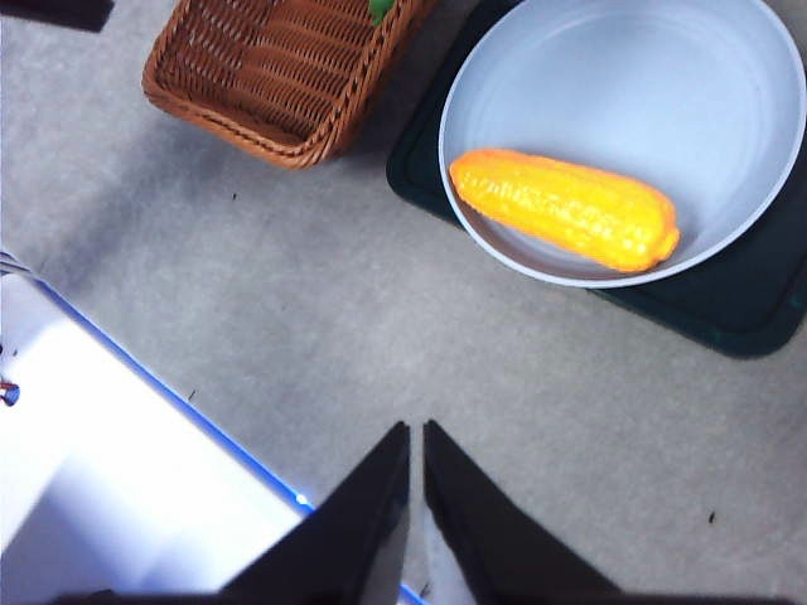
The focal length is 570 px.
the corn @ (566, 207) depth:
30.7 centimetres
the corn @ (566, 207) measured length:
13.5 centimetres
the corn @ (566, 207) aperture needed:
4.5 centimetres
